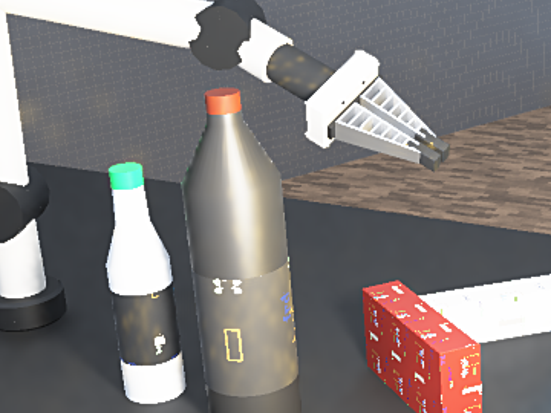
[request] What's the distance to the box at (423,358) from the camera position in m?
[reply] About 1.12 metres.
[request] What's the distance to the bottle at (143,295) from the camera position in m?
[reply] About 1.19 metres.
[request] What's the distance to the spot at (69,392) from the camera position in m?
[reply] About 1.27 metres.
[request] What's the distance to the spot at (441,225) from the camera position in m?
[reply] About 1.62 metres.
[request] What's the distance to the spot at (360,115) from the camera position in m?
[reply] About 1.30 metres.
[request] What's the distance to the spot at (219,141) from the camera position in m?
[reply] About 1.08 metres.
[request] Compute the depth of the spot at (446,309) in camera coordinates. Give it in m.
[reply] About 1.27 metres.
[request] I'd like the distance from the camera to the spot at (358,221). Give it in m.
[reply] About 1.67 metres.
